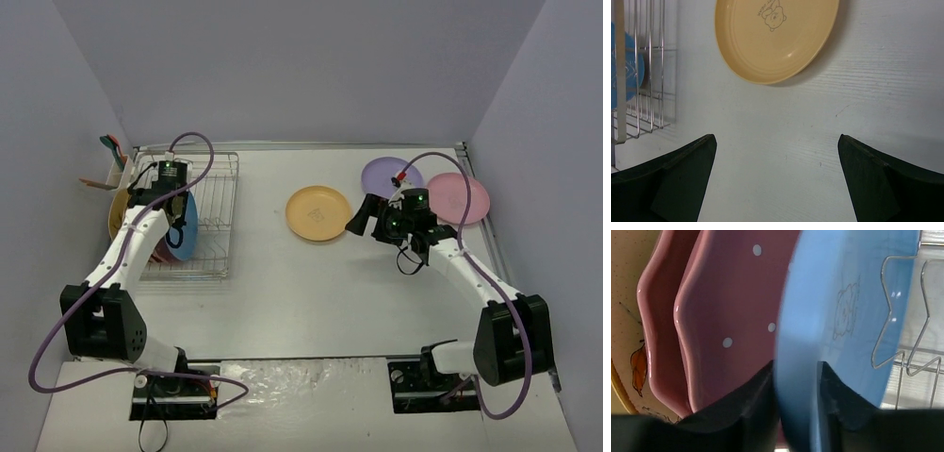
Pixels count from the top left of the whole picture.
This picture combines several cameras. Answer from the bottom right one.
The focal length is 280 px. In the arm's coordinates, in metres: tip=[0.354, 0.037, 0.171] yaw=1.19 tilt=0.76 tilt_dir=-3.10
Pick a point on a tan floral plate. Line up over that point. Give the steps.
Tan floral plate: at (614, 300)
Going straight down, the gripper lands at: (859, 322)
Offset right in the picture ≈ -0.085 m
Offset up in the picture ≈ 0.035 m
Picture right, in the arm's axes = (cos(yaw), sin(yaw)) = (cos(1.19), sin(1.19)) = (0.372, 0.928)
Picture up, in the arm's axes = (-sin(yaw), cos(yaw)) = (-0.928, 0.372)
Move = offset right × picture right + offset up × picture up = -0.085 × (0.372, 0.928) + 0.035 × (-0.928, 0.372) = (-0.064, -0.066) m
Target = tip + move = (0.354, 0.037) + (-0.064, -0.066) = (0.290, -0.029) m
Length of the move = √((-0.064)² + (-0.066)²) = 0.092 m
Lined up before the move (within 0.02 m)? 0.092 ≥ 0.02, so no
